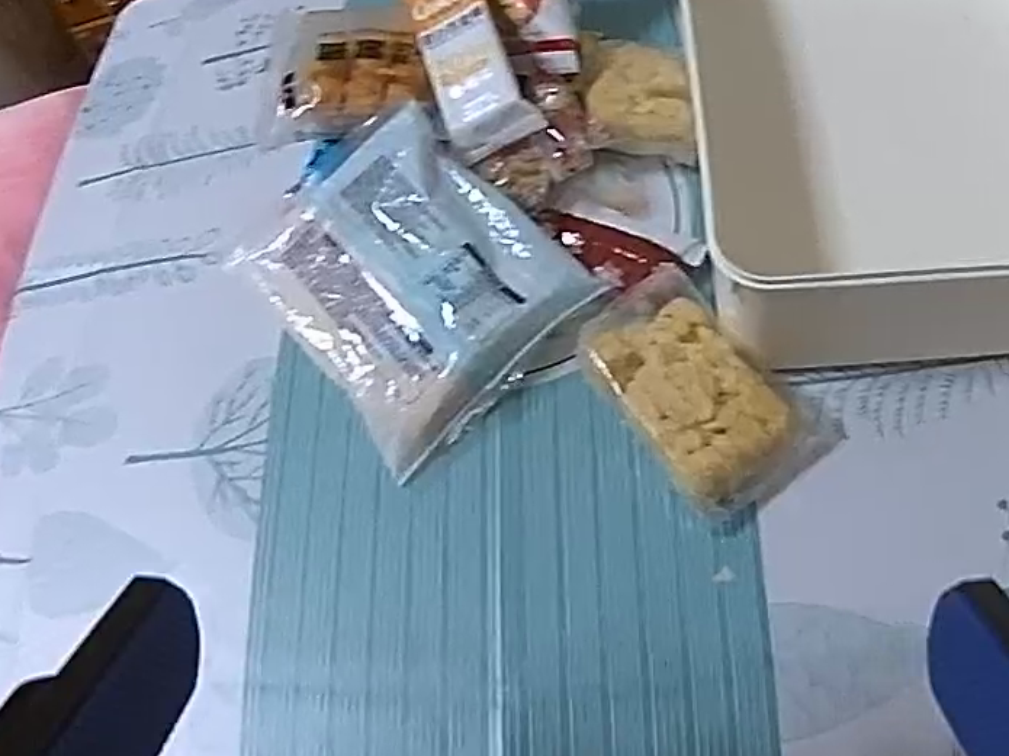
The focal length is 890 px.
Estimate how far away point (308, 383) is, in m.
0.432
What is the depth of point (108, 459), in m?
0.424
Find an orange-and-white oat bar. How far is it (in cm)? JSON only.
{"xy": [468, 57], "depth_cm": 45.6}
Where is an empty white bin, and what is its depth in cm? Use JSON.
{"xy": [969, 303], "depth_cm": 34.2}
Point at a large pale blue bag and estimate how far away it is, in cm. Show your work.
Pixel: (417, 274)
Opposite edges: (313, 362), (503, 194)
Span in the image = √((503 - 313)² + (362 - 194)²) = 254 px
Real span ≈ 12.2 cm
Distance = focal length × real span / span in the image = 890 × 12.2 / 254 = 42.7 cm
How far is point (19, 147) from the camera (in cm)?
76.6
